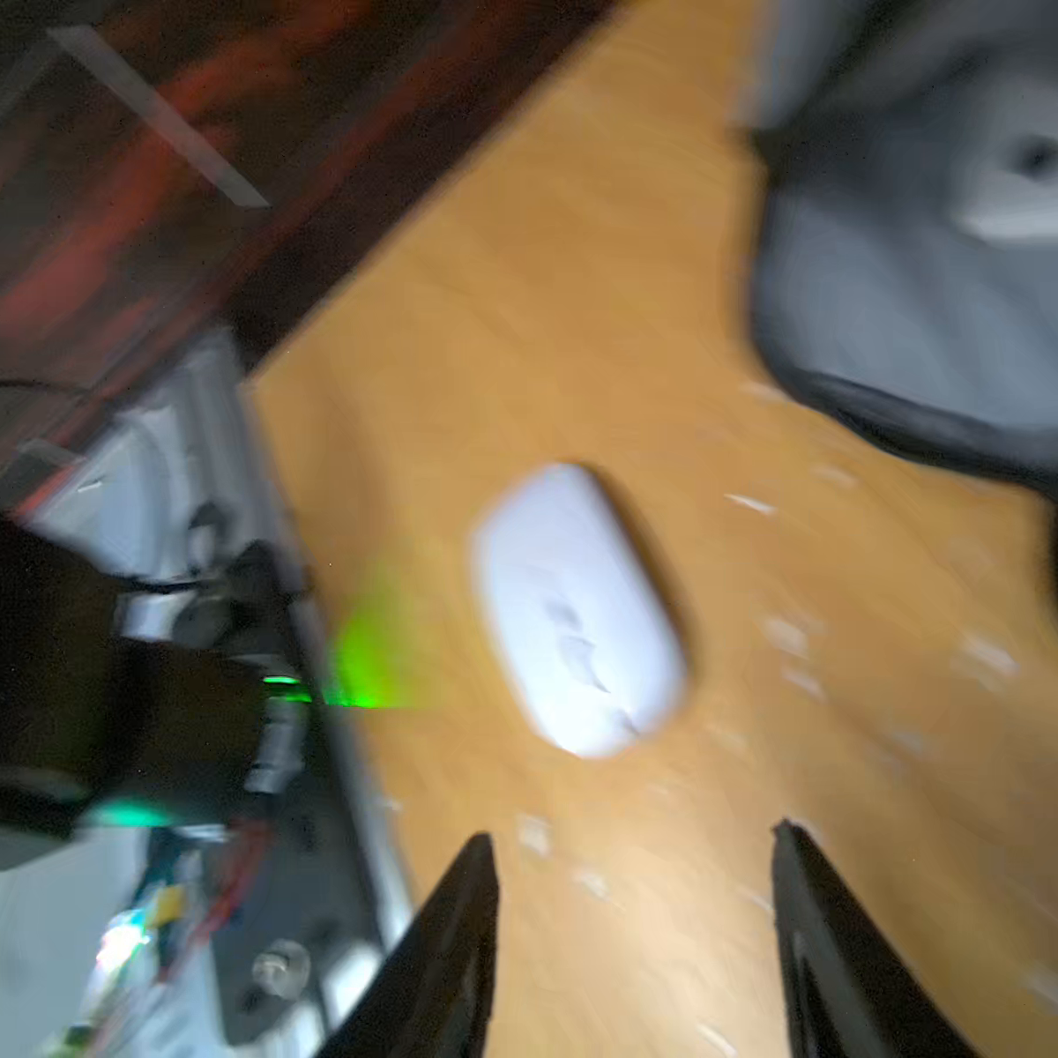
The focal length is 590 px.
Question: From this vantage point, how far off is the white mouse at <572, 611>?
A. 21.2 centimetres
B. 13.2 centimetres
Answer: A. 21.2 centimetres

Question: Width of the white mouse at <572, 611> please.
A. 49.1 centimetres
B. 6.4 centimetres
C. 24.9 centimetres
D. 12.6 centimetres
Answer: B. 6.4 centimetres

